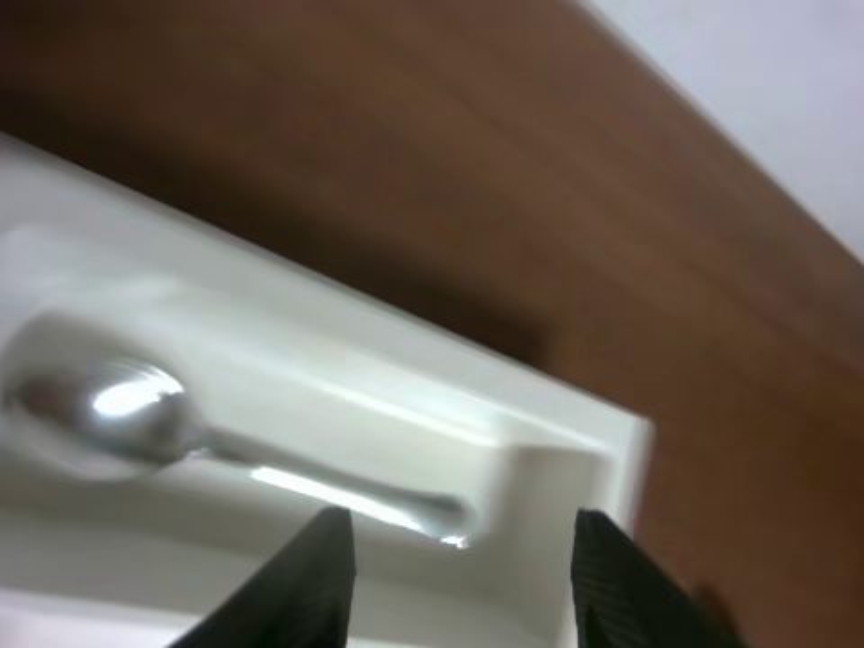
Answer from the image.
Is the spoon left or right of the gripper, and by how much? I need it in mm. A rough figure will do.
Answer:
124 mm left
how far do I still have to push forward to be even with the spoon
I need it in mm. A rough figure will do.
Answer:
100 mm
